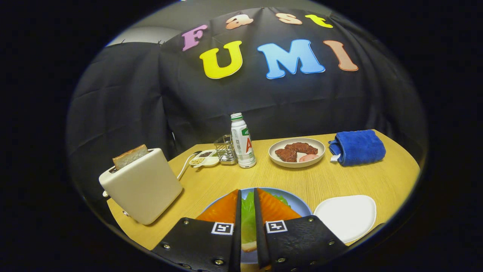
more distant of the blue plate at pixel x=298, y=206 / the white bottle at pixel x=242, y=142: white bottle
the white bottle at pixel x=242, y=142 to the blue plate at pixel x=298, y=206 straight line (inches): 10.5
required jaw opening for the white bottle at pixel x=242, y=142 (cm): 5.8
